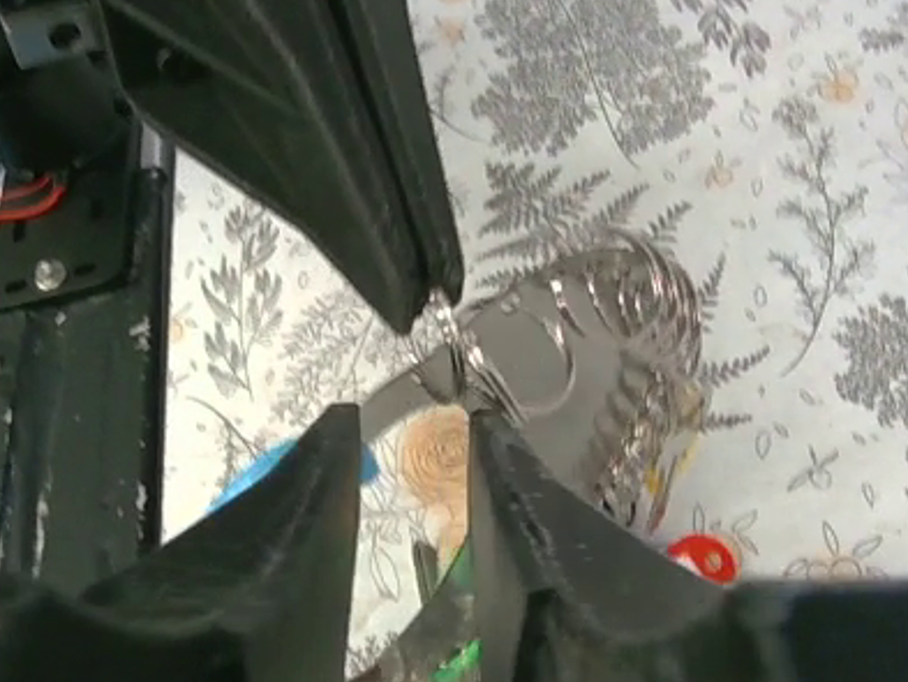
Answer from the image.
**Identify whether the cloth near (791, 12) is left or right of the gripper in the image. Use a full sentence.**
The side of the gripper that the cloth near (791, 12) is on is the right.

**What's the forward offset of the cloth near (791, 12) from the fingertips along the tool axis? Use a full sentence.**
Along where the gripper points, the separation between its tips and the cloth near (791, 12) is 283 mm.

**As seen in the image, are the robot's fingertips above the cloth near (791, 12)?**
No.

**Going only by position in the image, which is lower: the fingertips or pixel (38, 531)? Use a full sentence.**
Pixel (38, 531) is lower in the image.

